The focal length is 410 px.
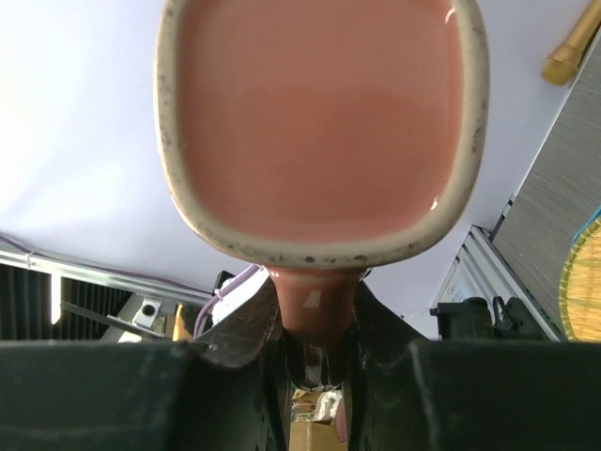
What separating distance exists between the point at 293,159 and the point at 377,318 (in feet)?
0.134

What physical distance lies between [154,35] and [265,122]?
66.4cm

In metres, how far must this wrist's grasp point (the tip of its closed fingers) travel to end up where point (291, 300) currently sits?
0.059

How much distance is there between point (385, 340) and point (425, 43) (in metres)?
0.058

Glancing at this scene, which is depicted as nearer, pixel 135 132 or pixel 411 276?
pixel 135 132

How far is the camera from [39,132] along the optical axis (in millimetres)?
733

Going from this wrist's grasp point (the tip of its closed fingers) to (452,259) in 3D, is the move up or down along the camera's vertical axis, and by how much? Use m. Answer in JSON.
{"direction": "down", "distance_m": 0.052}

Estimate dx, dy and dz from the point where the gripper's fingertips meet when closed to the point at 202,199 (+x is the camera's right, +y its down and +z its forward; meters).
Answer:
(-0.026, -0.022, -0.069)

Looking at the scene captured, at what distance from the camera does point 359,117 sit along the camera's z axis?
0.258 ft

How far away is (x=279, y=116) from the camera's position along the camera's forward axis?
0.263ft

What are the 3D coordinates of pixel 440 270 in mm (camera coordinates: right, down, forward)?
(289, 91, 814)

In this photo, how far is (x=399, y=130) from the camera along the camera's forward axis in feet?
0.257

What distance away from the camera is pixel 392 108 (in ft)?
0.256

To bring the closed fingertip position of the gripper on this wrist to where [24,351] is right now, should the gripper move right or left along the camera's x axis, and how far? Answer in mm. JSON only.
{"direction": "left", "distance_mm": 30}

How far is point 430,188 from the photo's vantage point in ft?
0.256

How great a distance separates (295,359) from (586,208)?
53.4 centimetres

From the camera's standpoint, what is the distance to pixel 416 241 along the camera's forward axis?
77 millimetres

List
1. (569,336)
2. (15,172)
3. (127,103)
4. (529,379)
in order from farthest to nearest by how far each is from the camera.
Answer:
(15,172), (127,103), (569,336), (529,379)

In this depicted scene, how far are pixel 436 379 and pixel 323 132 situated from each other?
57mm

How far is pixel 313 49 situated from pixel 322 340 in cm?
6.4

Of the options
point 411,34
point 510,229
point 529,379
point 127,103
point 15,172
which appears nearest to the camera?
point 529,379

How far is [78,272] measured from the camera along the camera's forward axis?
2.761ft

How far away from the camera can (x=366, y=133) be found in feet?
0.259

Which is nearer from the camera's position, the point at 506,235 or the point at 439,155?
the point at 439,155

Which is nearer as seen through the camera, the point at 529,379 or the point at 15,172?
the point at 529,379

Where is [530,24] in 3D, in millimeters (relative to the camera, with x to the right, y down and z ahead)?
(357, -312, 603)

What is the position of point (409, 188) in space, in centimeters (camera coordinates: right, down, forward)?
(2.2, -0.7, 7.9)
